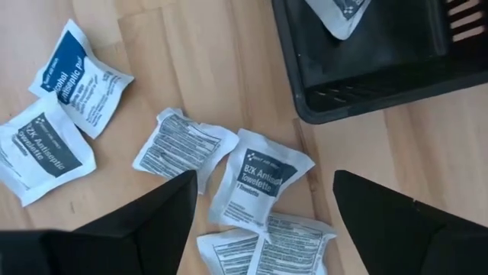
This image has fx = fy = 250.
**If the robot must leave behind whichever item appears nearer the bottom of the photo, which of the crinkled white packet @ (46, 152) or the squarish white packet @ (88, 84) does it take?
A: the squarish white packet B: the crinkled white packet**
A: the squarish white packet

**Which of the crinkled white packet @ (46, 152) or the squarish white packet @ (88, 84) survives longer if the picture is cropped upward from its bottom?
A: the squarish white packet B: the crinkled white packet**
A: the squarish white packet

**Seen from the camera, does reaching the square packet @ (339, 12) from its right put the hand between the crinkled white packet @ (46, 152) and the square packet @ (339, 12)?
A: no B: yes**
A: no

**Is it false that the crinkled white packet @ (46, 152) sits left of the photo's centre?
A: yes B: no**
B: no

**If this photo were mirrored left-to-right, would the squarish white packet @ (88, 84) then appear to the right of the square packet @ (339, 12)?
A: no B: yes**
B: yes

